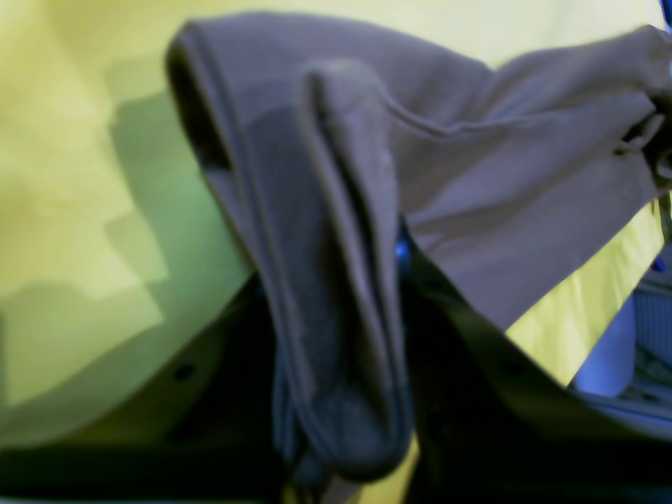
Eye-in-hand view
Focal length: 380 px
From the camera, how far is the spot at <5, 354>? A rough figure will do. 0.09 metres
Let me know whether the spot at <162, 199> is farther from the camera than 0.042 metres. (yes/no) yes
I'm wondering how far the spot at <111, 171> is from the spot at <138, 146>. A rough figure will do. 0.01 metres
What depth does the camera see the spot at <10, 306> at? A rough figure will do. 0.09 metres
How far away from the viewer does the spot at <111, 171> sit? A rough figure will do. 0.10 metres
